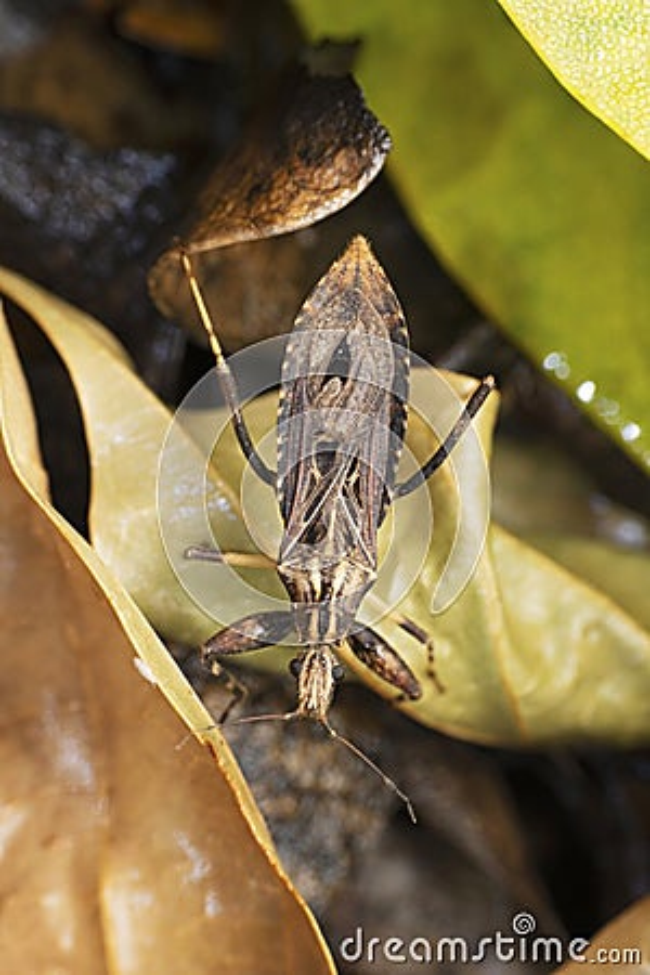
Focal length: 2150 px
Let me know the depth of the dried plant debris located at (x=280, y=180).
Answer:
~8.8 cm.
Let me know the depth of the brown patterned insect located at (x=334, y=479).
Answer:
~8.9 cm.
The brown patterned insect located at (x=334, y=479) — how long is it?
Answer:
~2.0 cm.
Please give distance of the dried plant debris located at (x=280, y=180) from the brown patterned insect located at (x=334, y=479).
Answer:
~1.2 cm.
